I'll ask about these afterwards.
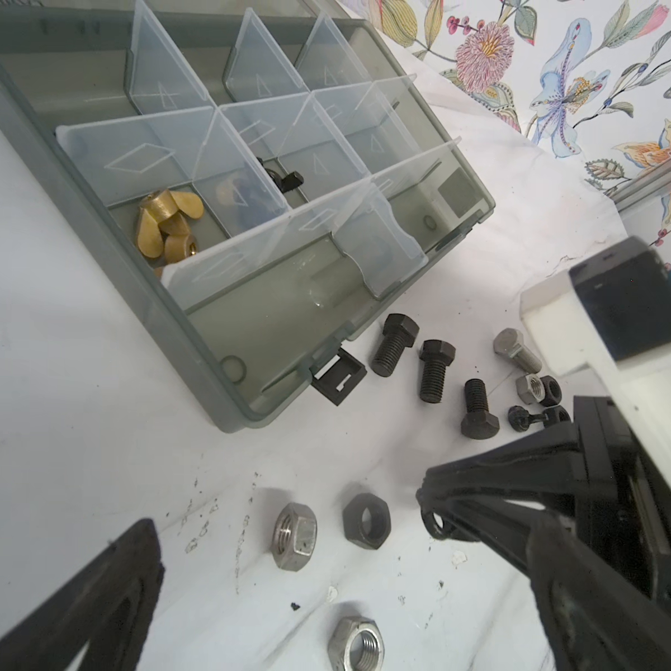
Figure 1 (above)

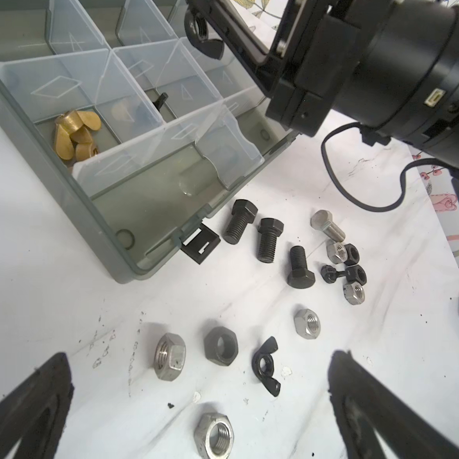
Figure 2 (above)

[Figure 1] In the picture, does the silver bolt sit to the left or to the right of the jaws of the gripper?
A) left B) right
B
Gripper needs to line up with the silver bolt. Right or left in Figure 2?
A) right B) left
A
